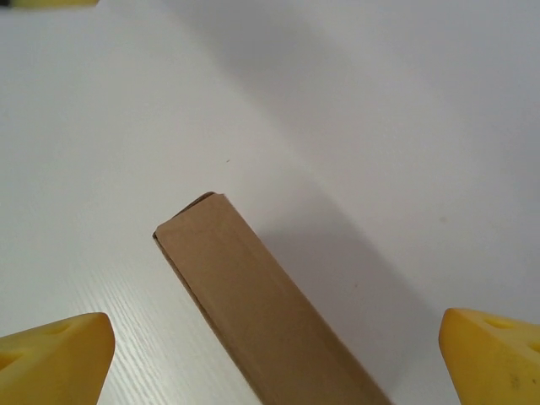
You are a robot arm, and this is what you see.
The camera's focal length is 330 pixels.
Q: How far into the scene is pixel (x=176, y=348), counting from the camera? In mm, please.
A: It's roughly 241 mm from the lens.
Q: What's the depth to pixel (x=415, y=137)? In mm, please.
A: Around 284 mm.
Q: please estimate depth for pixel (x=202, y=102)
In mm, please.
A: The depth is 321 mm.
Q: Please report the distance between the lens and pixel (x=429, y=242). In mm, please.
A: Roughly 251 mm.
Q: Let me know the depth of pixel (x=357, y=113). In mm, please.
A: Roughly 299 mm.
